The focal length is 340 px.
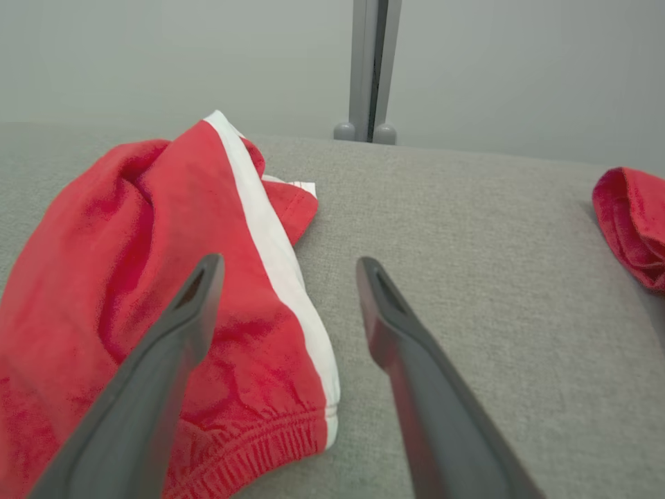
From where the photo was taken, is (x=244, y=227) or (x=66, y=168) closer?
(x=244, y=227)

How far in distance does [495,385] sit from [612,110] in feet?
1.766

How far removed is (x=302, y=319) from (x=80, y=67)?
2.566ft

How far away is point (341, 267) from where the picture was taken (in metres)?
0.202

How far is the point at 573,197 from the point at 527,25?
322mm

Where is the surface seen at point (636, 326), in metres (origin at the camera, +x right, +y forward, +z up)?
(0.153, 0.182, -0.039)

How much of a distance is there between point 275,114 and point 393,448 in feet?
1.906

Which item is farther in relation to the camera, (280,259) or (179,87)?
(179,87)

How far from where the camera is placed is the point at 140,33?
0.539 meters

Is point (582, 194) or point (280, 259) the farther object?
point (582, 194)

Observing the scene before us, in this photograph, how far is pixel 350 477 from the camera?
0.131 meters

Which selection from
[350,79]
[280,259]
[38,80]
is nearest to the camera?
[280,259]

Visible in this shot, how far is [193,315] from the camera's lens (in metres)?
0.077

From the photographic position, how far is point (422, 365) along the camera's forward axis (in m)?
0.073

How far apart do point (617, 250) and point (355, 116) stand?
1.481ft

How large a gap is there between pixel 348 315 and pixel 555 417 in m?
0.097

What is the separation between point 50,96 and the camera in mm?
670

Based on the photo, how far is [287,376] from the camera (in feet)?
0.419

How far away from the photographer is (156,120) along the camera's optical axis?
2.157 ft

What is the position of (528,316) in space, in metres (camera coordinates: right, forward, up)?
(0.100, 0.184, -0.034)

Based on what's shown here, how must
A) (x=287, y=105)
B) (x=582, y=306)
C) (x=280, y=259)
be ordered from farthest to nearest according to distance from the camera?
(x=287, y=105), (x=582, y=306), (x=280, y=259)

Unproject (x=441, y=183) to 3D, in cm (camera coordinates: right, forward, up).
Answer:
(8.4, 27.5, 5.2)

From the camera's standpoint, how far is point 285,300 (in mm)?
153
